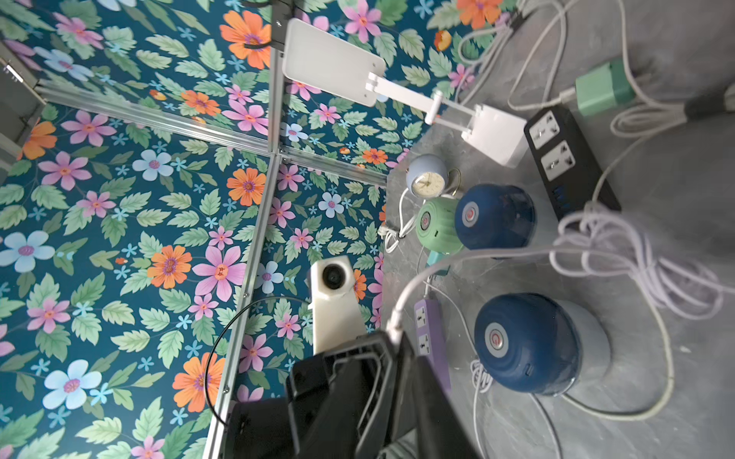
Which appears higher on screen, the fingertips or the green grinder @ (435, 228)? the green grinder @ (435, 228)
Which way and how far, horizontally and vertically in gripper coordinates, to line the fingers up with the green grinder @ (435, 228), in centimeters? right: 8.2 centimeters / down: 9.1 centimeters
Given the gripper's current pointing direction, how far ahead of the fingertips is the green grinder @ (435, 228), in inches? 11.0 inches
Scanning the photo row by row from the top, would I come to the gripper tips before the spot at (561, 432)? yes
